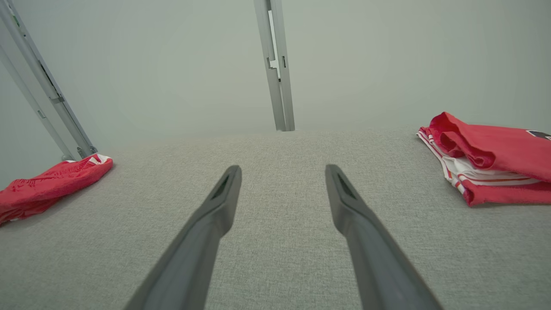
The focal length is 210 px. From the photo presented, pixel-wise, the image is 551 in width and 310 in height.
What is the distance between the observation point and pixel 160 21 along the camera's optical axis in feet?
2.384

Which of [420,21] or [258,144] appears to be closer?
[258,144]

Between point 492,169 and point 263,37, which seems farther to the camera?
point 263,37

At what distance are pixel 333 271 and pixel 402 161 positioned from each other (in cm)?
21.2

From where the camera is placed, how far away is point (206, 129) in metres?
0.914

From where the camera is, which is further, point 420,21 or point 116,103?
point 116,103

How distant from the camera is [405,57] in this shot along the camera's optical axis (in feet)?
2.067

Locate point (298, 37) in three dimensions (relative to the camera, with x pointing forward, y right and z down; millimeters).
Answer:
(663, 71, -364)

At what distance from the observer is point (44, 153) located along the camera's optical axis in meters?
0.924

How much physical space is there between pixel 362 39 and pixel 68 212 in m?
0.802

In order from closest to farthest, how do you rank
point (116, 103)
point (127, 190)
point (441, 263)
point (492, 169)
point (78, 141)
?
1. point (441, 263)
2. point (492, 169)
3. point (127, 190)
4. point (116, 103)
5. point (78, 141)

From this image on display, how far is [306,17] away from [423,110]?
0.481m

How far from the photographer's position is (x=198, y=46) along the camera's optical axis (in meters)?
0.746

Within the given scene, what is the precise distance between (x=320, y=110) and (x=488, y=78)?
1.661 feet

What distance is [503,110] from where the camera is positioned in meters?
0.644

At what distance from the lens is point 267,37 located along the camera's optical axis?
690mm

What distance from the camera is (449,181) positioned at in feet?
0.849

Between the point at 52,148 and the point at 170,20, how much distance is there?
852mm

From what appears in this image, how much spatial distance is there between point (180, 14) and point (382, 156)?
772mm

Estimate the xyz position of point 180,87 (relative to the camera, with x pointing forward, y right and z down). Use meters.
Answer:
(0.838, -0.375, -0.260)

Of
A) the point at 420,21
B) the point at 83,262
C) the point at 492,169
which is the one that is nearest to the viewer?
the point at 492,169

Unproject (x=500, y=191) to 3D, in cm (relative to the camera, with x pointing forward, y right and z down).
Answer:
(22.6, 25.0, 4.3)

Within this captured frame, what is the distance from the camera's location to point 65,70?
90.2 cm
